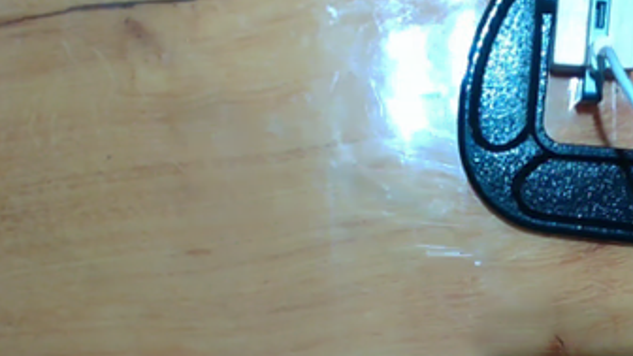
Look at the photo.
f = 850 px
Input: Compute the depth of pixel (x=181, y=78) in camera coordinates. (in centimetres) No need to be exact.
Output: 45cm
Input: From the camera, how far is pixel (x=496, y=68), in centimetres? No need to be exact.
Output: 41cm
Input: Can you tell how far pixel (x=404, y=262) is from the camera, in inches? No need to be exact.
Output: 17in
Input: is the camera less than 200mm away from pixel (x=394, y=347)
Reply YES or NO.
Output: NO
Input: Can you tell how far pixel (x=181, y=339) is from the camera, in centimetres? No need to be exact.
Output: 45cm
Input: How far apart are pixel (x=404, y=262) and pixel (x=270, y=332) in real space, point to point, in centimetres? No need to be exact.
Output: 8cm
